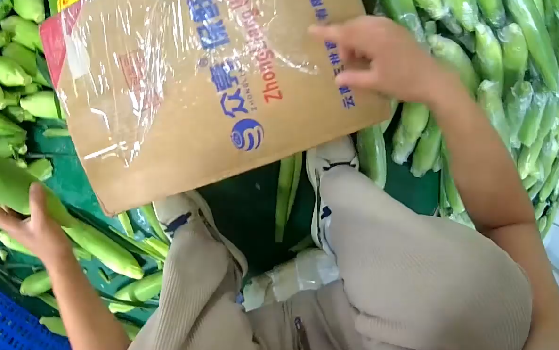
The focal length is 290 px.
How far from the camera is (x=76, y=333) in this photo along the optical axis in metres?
0.279

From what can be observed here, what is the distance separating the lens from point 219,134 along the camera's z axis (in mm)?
351

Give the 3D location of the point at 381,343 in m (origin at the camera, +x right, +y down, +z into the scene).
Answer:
(0.094, 0.146, 0.211)

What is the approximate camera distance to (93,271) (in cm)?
57.8

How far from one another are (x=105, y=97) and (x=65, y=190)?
36.6 centimetres

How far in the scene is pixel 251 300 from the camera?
0.586m

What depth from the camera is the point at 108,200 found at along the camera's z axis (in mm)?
343

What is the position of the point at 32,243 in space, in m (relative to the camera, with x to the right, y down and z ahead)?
(-0.305, 0.099, 0.261)

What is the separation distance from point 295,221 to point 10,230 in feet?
1.757

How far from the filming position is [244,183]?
593 mm

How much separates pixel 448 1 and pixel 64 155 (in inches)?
31.68

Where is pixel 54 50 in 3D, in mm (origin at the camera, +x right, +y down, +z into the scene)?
(-288, -159, 266)

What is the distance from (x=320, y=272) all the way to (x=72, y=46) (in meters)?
0.594

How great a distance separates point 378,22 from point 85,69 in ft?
1.192

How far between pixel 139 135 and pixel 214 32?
0.517ft

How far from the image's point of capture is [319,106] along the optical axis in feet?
1.197

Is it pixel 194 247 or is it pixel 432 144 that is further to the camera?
pixel 432 144

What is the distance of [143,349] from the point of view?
0.219 meters

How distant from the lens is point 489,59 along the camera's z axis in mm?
372
